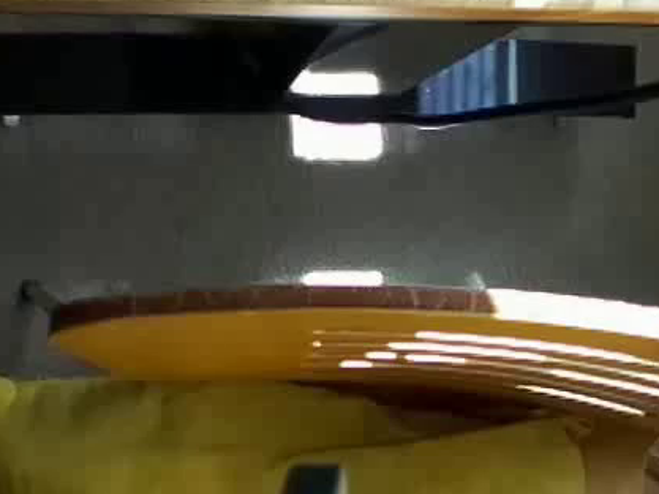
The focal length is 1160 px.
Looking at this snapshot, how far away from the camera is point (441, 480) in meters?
0.74

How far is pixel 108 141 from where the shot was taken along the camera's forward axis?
4.095ft

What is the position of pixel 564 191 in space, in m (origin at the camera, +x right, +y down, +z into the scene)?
(0.269, -0.063, 1.314)

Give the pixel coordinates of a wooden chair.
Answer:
(536, 365)

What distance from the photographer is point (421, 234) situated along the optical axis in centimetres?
129.6

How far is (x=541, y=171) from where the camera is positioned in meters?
1.31

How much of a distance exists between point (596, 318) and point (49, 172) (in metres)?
0.86

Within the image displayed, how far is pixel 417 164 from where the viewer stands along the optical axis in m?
1.29

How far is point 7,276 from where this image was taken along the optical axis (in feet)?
4.05

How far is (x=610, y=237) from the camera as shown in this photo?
4.334 ft

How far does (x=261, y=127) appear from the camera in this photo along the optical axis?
50.00 inches

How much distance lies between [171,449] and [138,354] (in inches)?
9.19

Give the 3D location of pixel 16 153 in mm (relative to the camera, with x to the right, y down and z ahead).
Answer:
(-315, -92, 1237)

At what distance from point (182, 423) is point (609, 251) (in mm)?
714

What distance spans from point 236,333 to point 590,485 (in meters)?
0.38
